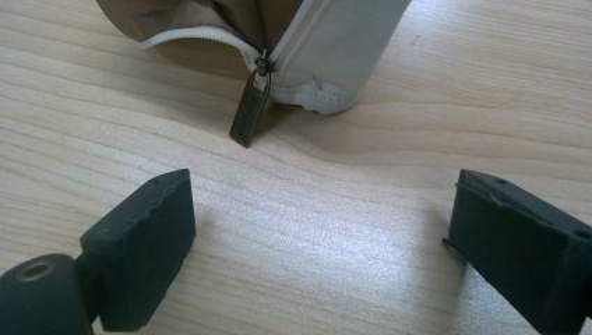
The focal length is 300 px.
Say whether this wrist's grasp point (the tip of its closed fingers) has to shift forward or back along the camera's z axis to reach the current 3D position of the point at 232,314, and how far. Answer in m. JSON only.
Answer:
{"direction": "back", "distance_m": 0.018}

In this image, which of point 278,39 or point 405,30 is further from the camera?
point 405,30

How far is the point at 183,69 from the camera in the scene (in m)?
0.137

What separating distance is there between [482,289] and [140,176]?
125 mm

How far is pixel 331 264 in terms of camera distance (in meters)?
0.100

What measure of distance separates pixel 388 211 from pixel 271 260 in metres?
0.044

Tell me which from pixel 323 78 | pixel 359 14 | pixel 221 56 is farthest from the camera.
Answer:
pixel 221 56

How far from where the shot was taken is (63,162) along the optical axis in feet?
0.385

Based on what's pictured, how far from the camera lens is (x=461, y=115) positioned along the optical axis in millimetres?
125

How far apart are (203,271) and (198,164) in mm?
39

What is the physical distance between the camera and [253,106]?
11.4cm

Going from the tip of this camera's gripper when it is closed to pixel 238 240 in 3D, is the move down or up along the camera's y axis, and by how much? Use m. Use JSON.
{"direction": "down", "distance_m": 0.019}

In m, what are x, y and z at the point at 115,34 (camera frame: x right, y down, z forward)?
(-0.089, -0.066, 0.149)

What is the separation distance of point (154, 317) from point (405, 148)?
0.347 feet

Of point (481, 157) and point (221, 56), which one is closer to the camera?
point (481, 157)

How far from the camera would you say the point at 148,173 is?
0.115 metres

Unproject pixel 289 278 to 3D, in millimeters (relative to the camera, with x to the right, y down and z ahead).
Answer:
(-2, 36, 99)

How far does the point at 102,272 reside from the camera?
0.192 feet

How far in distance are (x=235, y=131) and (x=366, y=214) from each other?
59 millimetres

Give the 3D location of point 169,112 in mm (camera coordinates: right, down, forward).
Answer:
(-52, -23, 126)

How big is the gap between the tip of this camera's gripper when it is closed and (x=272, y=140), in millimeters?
26

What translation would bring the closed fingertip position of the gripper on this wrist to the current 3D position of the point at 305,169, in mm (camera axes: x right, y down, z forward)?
(-5, -6, 2)

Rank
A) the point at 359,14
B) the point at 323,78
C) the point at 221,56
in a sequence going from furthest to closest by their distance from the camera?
the point at 221,56
the point at 323,78
the point at 359,14

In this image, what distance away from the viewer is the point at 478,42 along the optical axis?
0.470 feet

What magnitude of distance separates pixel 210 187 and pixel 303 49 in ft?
0.192

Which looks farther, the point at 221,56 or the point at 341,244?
the point at 221,56

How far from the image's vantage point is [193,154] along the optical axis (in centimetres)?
11.7
